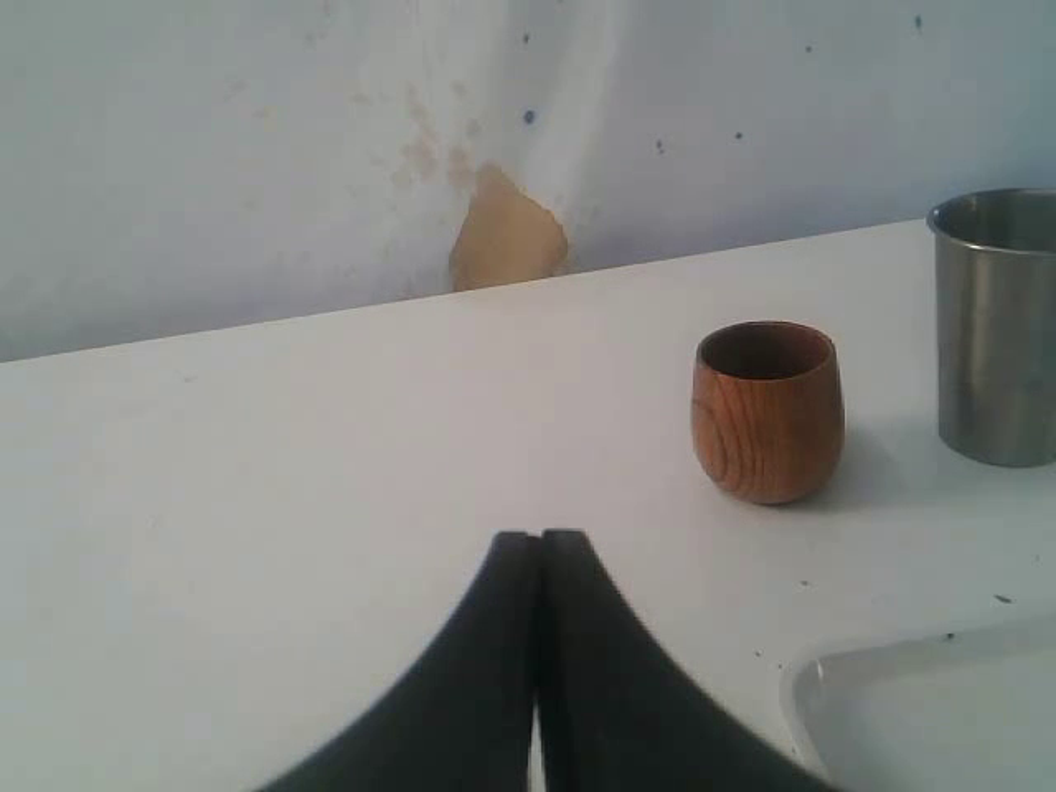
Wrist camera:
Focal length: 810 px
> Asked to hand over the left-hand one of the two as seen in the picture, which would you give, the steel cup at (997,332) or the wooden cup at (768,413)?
the wooden cup
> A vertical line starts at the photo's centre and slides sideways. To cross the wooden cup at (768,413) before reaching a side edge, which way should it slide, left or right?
right
